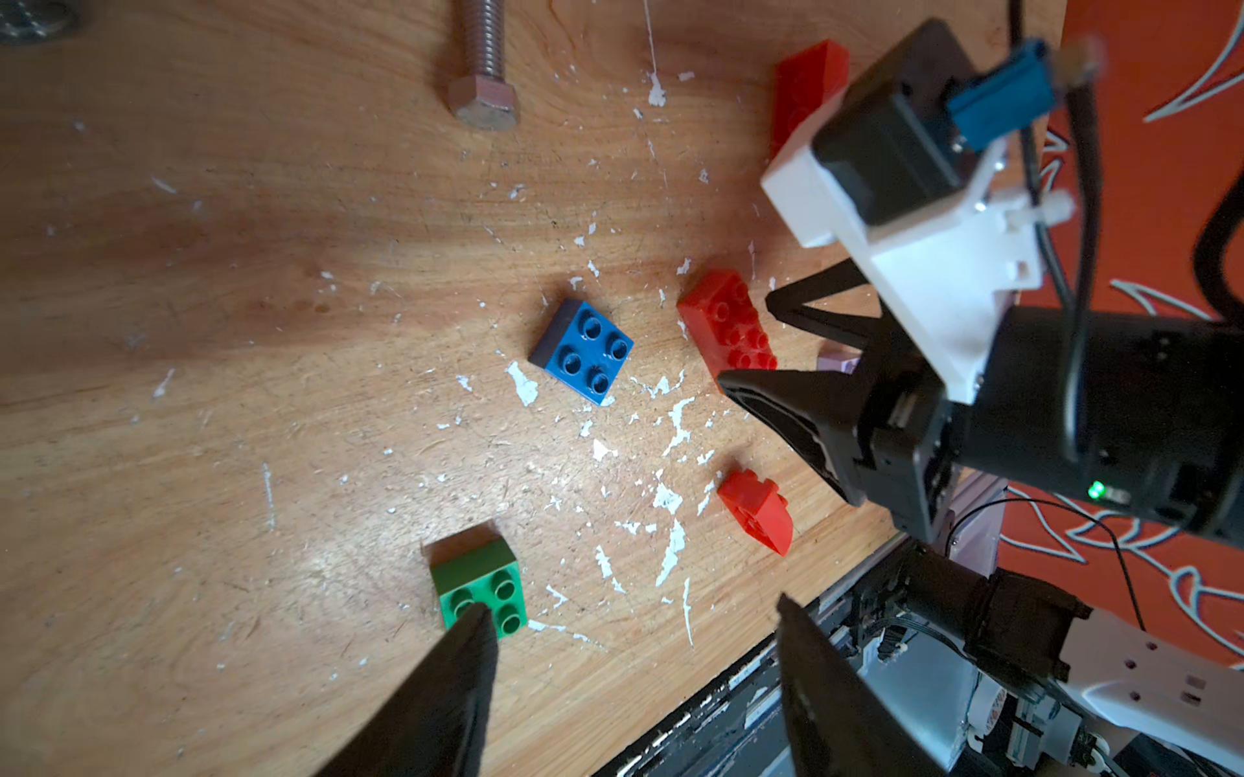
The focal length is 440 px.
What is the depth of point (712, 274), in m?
0.237
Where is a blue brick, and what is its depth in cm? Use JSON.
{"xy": [584, 351], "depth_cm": 18.3}
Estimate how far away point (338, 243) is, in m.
0.145
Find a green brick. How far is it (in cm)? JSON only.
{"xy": [479, 583], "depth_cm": 17.5}
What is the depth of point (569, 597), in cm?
22.5
